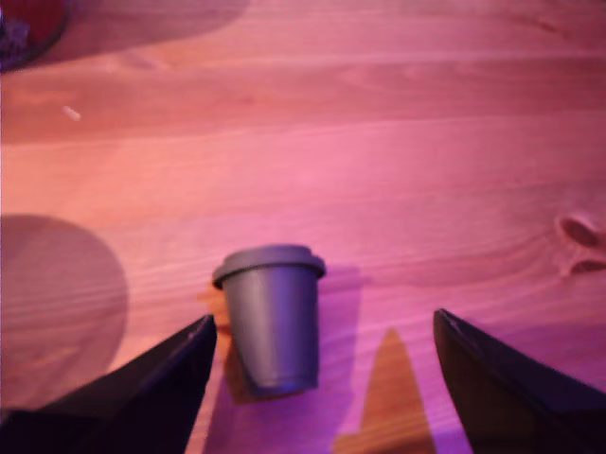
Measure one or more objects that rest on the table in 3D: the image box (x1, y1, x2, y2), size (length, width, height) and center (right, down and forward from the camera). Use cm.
- gray plastic cup: [213, 245, 326, 396]; [3.9, 3.3, 3.4]; [-0.8, 3.1, 13.1] cm

